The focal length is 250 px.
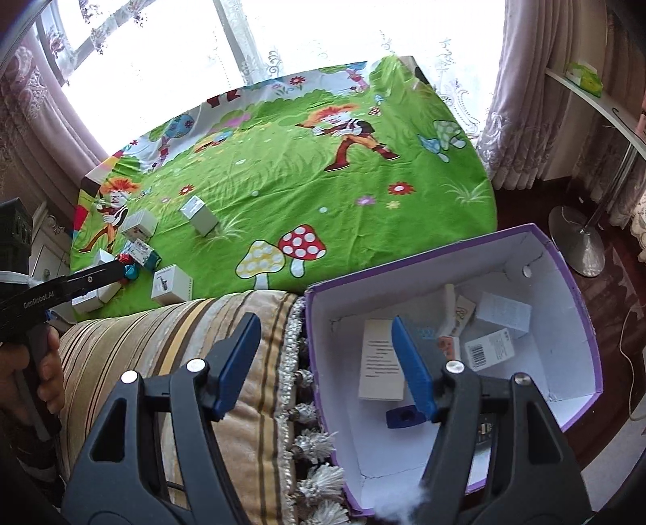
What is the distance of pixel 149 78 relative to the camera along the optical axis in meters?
0.515

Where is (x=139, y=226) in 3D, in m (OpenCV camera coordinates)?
(-0.334, -0.044, 0.351)

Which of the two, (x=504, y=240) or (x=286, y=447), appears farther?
(x=504, y=240)

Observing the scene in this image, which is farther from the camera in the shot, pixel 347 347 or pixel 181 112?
pixel 181 112

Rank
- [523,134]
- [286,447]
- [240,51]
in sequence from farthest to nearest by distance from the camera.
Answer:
1. [523,134]
2. [240,51]
3. [286,447]

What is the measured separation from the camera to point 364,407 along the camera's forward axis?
0.267 meters

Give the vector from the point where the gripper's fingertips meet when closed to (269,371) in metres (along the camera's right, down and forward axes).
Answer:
(-0.045, 0.056, 0.042)

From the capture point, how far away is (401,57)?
37.0 centimetres

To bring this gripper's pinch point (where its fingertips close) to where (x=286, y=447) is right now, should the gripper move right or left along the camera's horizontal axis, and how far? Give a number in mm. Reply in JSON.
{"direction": "left", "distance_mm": 28}

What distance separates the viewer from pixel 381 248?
27.1cm

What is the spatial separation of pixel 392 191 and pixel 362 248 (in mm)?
100

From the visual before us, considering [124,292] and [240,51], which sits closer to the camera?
[124,292]

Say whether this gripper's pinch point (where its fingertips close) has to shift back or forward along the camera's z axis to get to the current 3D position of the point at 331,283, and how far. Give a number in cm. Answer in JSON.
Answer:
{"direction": "forward", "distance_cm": 12.6}

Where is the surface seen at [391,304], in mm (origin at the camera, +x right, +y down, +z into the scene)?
(89, 74, 332)

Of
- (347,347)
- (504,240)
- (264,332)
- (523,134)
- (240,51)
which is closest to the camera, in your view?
(264,332)

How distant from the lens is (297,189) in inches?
13.96

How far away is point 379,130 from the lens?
1.359ft

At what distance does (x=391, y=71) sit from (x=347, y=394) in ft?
1.942

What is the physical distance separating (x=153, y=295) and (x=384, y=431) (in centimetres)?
33.4

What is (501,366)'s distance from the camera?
248 millimetres

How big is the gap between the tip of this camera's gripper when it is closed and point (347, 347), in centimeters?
21.1

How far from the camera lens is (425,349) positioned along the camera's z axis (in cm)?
8.6

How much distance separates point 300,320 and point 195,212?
0.214 metres

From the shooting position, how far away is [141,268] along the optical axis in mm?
340

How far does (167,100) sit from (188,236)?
648 mm

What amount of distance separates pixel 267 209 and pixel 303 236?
80 millimetres

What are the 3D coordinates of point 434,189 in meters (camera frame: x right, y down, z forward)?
(0.142, -0.081, 0.300)
